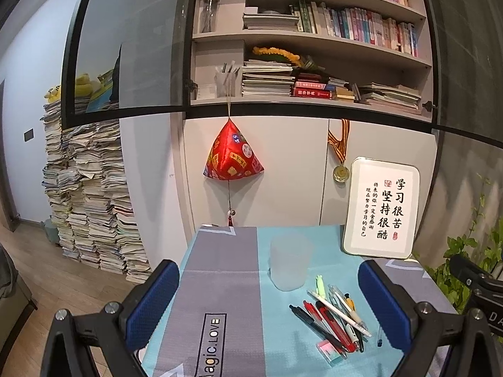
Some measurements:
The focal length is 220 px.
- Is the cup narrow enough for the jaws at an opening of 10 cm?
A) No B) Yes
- B
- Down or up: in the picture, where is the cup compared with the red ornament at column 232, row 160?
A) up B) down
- B
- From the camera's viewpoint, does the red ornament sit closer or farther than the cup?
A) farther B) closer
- A
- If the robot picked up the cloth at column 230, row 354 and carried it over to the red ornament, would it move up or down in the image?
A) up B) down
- A
